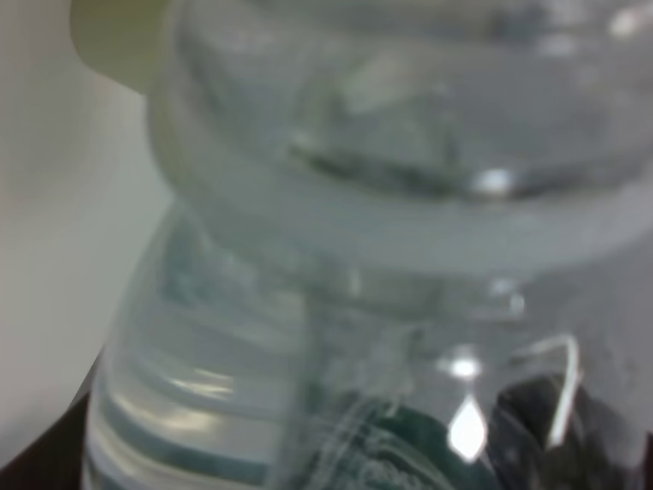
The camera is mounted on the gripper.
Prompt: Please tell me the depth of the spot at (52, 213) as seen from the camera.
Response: 0.288 m.

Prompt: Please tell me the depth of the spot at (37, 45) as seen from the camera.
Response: 0.242 m.

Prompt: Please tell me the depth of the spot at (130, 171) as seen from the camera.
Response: 0.338 m.

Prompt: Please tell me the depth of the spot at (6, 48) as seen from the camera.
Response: 0.228 m.

